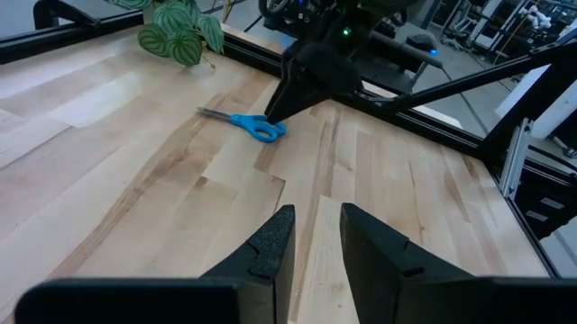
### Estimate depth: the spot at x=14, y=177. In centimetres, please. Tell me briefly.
That's 23.8 cm.

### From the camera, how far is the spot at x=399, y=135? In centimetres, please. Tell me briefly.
The depth is 54.4 cm.

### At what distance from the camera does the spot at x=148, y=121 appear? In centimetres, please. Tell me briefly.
The camera is 34.7 cm from the spot at x=148, y=121.

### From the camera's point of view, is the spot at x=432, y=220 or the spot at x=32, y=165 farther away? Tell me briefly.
The spot at x=432, y=220 sits farther back.

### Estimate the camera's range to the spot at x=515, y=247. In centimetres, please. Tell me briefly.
39.2 cm or so.

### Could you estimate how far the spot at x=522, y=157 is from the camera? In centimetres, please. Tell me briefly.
51.2 cm, roughly.

